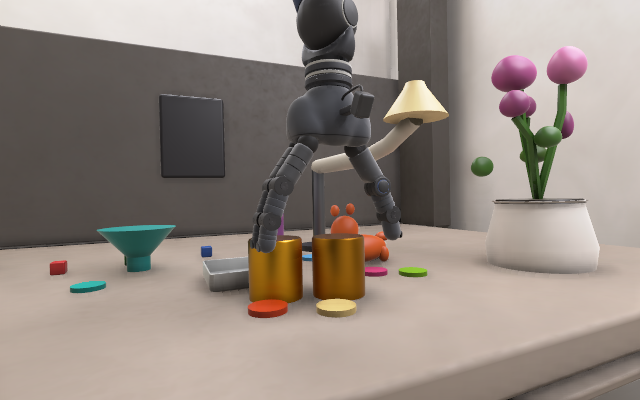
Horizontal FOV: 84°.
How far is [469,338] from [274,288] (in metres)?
0.252

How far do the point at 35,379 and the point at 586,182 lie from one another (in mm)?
1437

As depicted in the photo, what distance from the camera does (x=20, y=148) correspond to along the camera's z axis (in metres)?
1.180

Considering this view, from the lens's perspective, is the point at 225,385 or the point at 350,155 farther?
the point at 350,155

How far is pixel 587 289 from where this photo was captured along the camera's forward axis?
535 mm

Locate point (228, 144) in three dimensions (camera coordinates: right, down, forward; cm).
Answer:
(-37.4, -22.7, 145.7)

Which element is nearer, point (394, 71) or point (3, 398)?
point (3, 398)

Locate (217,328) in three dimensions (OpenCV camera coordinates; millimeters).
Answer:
(-118, 148, 409)

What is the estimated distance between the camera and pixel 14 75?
1.173 m

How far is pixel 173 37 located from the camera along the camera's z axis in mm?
1648

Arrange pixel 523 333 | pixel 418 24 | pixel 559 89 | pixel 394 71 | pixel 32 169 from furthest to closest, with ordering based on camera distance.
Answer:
pixel 394 71 > pixel 418 24 > pixel 32 169 > pixel 559 89 > pixel 523 333

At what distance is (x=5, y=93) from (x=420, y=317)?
1.448 meters

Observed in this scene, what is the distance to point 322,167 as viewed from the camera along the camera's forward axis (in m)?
0.926

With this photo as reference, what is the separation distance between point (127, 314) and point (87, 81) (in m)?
1.127

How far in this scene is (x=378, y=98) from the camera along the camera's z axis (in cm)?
175.4

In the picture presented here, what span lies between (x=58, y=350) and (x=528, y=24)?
1.654 m

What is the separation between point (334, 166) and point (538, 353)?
1.940 feet

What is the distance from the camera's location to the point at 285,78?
1.557 meters

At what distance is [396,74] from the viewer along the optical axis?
2.091m

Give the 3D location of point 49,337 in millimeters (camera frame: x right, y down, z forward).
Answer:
(-299, 152, 394)

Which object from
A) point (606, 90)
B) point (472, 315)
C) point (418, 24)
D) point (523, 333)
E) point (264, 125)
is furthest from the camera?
point (418, 24)

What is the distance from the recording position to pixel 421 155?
5.390 feet
